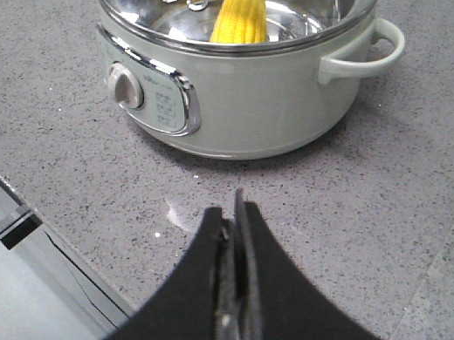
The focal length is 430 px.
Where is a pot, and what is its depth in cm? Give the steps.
Position in the image: (218, 100)
Opposite edges: (99, 40), (404, 40)
Size in pixels = 404 − 99 = 305 px
Actual size ≈ 23.4 cm
Depth = focal length × actual size ÷ size in pixels = 430 × 23.4 ÷ 305 = 33.0 cm
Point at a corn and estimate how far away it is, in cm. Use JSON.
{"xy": [241, 17], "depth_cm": 39.0}
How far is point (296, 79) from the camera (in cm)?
30.9
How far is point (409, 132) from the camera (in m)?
0.420
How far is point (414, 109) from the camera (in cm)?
44.1
